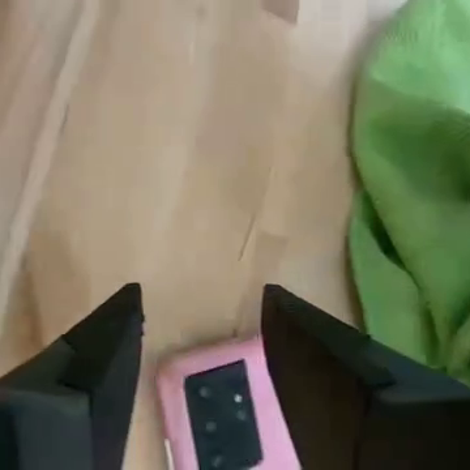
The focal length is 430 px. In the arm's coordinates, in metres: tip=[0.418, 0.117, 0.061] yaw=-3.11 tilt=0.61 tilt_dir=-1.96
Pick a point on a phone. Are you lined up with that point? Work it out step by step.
Phone: at (225, 410)
Going straight down, the gripper lands at: (156, 310)
Gap right in the picture ≈ 0.026 m
Gap up in the picture ≈ -0.038 m
Picture right, in the arm's axes = (cos(yaw), sin(yaw)) = (cos(-3.11), sin(-3.11)) = (-1.000, -0.032)
Picture up, in the arm's axes = (-sin(yaw), cos(yaw)) = (0.032, -1.000)
Move = gap right * picture right + gap up * picture up = 0.026 * (-1.000, -0.032) + (-0.038) * (0.032, -1.000) = (-0.027, 0.037) m
New position = tip + move = (0.418, 0.117) + (-0.027, 0.037) = (0.391, 0.154) m
Distance to move = sqrt((-0.027)^2 + 0.037^2) = 0.046 m
Lined up (within 0.02 m)? 0.046 >= 0.02, so no
